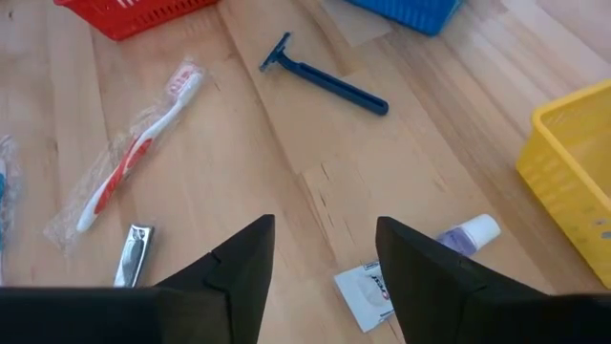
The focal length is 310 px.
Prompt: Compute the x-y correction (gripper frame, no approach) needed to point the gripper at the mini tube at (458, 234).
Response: 8.0cm right; 4.1cm down

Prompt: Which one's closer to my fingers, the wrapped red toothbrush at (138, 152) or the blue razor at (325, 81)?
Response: The blue razor

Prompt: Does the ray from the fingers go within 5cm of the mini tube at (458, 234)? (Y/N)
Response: N

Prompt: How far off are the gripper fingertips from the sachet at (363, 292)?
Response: Around 9.5cm

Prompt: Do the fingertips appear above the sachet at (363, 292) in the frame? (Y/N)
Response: Y

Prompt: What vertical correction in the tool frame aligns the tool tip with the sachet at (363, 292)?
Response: 7.6cm down

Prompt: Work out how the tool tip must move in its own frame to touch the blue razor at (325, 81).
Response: 0.6cm right; 3.6cm up; 16.8cm forward

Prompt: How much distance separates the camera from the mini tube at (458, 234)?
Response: Around 18.0cm

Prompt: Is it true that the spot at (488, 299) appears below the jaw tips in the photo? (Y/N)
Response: Y

